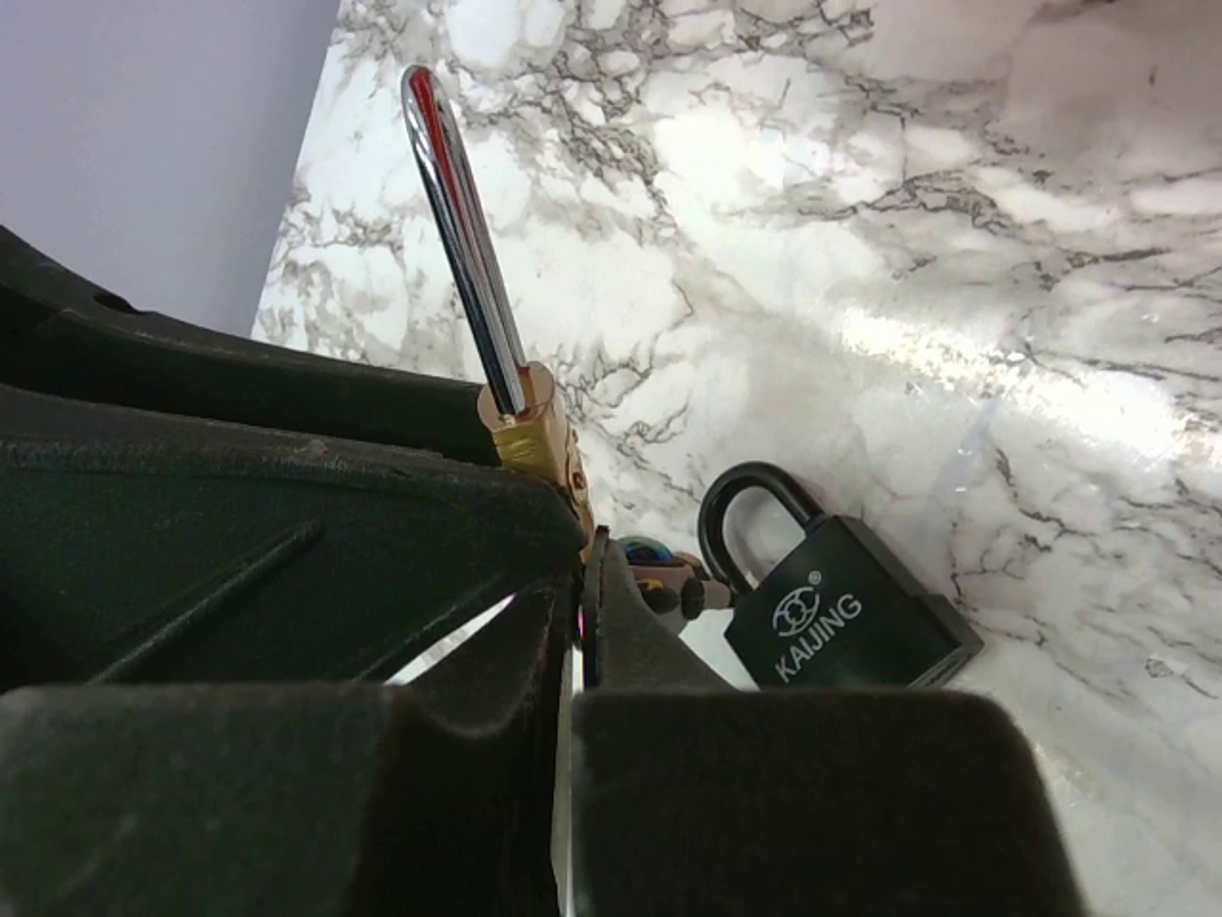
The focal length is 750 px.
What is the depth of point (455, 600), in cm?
10.9
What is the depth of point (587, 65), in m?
0.328
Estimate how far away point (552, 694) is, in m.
0.081
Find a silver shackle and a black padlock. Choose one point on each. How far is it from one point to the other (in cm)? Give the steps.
Silver shackle: at (434, 134), depth ≈ 9.8 cm
Black padlock: at (837, 616), depth ≈ 19.6 cm
Offset in the image plane ≈ 11.7 cm
Depth offset = 19.6 - 9.8 = 9.8 cm
Straight-line distance = √(offset in the image plane² + depth offset²) = √(11.7² + 9.8²) = 15.3 cm
